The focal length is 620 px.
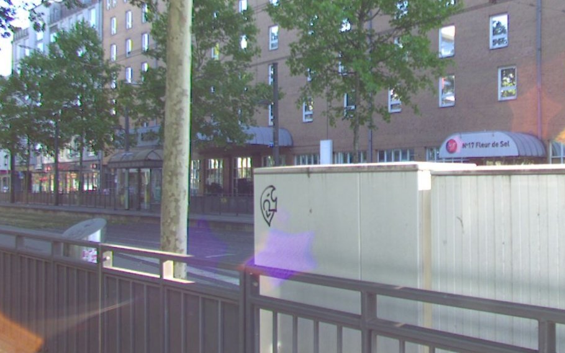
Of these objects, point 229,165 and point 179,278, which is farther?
point 229,165

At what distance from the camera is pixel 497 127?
3139cm

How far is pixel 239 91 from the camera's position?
98.2 ft

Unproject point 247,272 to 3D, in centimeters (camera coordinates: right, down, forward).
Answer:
(-63, 176, 1192)

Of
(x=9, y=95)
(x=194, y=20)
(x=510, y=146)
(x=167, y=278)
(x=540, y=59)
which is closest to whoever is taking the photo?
(x=194, y=20)

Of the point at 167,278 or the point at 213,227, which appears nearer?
the point at 167,278

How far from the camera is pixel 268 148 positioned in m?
25.2

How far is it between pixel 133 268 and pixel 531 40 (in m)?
25.7

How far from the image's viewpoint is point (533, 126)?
98.0 feet

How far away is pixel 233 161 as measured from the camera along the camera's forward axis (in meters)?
50.6

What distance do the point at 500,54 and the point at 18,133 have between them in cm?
3410

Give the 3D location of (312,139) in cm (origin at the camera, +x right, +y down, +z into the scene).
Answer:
(211, -244, 4269)

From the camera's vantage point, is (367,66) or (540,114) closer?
(367,66)

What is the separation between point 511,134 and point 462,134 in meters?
4.88

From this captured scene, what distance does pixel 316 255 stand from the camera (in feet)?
47.1

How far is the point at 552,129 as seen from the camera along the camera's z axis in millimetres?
28969

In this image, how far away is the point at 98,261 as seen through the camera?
19.6ft

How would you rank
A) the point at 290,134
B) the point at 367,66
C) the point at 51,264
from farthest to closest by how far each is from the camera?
the point at 290,134 > the point at 367,66 > the point at 51,264

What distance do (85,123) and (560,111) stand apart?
1183 inches

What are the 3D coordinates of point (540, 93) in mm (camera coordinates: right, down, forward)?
(12838, -3988, 29477)

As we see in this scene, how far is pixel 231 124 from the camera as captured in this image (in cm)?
3055

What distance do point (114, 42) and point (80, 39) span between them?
25.8 metres

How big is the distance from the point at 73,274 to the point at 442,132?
1072 inches
